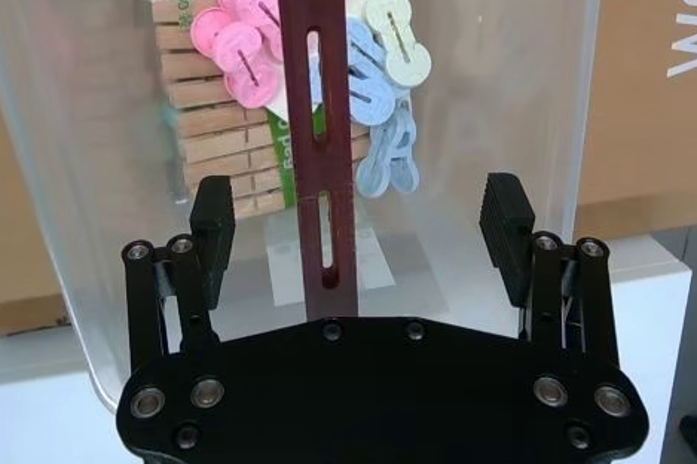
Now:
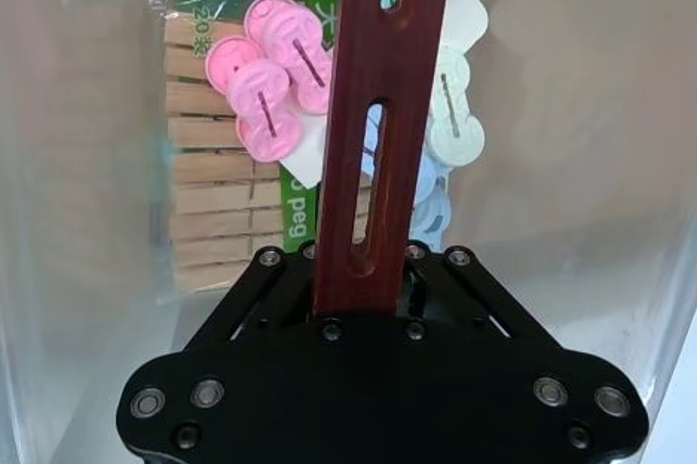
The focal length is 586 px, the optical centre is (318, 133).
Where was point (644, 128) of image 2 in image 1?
[594, 128]
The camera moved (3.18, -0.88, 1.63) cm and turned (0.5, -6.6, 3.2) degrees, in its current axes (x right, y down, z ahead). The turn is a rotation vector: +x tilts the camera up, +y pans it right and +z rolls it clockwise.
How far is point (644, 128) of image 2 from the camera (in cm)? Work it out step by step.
Match in image 1: (594, 128)
Lens distortion: small
Without the rotation = (594, 128) rotated by (-0.5, 6.6, -3.2) degrees = (681, 115)
Shift in x = 681 - 644 = 37 px
Pixels from centre = 681 - 318 = 363 px
Depth = (focal length * move right - pixels from centre * move ahead) / shift = (586 * 3.18 - 363 * 1.63) / 37 = (1863.48 - 591.69) / 37 = 1271.79 / 37 = 34.4 cm
